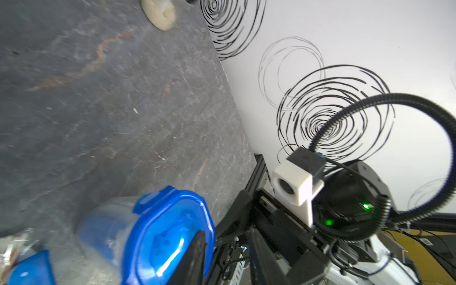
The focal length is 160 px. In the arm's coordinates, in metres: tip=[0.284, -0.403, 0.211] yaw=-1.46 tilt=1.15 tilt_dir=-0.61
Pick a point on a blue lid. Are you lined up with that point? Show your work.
Blue lid: pixel (173, 212)
Going straight down, the gripper lands at: (168, 225)
Error right in the image ≈ 0.003 m
Error up in the image ≈ 0.009 m
Image right, in the arm's axes = (cos(yaw), sin(yaw)) = (cos(-1.46), sin(-1.46)) = (0.111, -0.994)
Image up, in the arm's axes = (-sin(yaw), cos(yaw)) = (0.994, 0.111)
Move = error right * image right + error up * image up = 0.003 * (0.111, -0.994) + 0.009 * (0.994, 0.111) = (0.009, -0.002) m
Goal = tip + move = (0.284, -0.403) + (0.009, -0.002) = (0.293, -0.405) m
Length of the move = sqrt(0.009^2 + (-0.002)^2) = 0.009 m
Lined up (within 0.02 m)? 0.009 < 0.02, so yes
